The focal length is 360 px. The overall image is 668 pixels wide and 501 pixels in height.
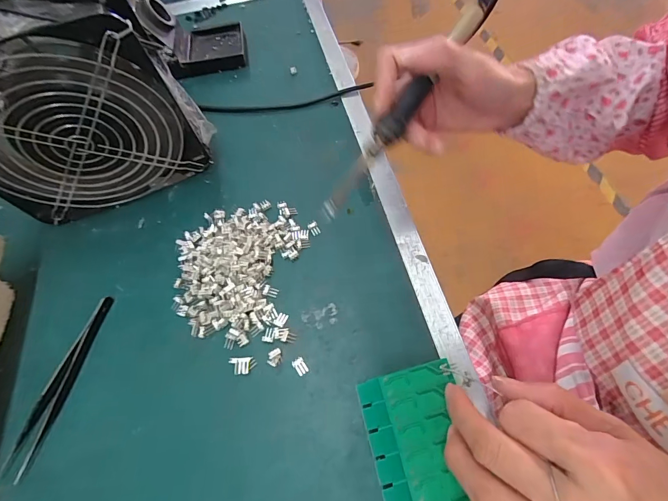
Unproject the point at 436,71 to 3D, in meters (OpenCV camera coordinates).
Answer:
(0.070, -0.123, 0.234)

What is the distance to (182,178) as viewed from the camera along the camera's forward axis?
0.339m

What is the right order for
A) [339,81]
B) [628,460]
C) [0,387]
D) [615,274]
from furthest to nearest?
[339,81] > [0,387] > [615,274] > [628,460]

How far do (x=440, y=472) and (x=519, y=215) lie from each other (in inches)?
41.25

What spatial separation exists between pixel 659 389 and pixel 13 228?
1.671 feet

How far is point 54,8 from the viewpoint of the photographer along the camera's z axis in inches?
9.14

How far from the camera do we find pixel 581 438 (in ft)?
0.519

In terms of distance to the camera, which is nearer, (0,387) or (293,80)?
(0,387)

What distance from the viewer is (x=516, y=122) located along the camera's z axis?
29.3 centimetres

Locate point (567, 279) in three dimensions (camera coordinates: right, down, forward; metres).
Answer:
(0.238, 0.029, 0.357)

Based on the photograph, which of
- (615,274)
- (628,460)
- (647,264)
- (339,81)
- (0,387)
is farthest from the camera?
(339,81)

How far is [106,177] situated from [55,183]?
34 millimetres

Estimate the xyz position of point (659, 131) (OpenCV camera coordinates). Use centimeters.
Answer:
(29.9, -10.9, 30.7)

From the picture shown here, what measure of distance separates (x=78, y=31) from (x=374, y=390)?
28.5 centimetres

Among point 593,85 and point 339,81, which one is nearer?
point 593,85

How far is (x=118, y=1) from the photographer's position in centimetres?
24.7

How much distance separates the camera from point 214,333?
274 mm

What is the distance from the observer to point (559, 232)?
1097mm

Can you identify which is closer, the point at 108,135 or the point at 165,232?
the point at 108,135

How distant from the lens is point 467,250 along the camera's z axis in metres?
1.120

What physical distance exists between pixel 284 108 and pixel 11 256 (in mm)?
272

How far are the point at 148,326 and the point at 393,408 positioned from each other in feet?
0.618

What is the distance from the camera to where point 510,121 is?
29.3 centimetres
